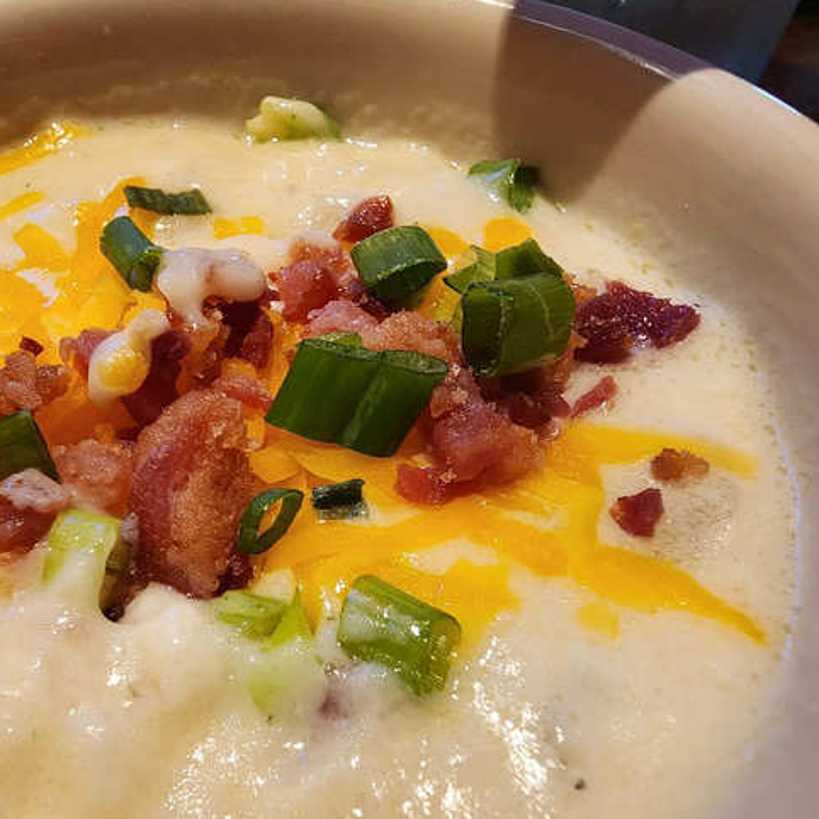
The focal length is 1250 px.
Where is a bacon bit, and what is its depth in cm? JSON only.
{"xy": [191, 491], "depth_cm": 10.4}
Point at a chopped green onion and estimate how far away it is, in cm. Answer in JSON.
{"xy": [354, 395], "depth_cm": 10.9}
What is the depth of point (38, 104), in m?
0.148
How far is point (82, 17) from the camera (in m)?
0.143
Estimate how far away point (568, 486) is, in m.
0.109
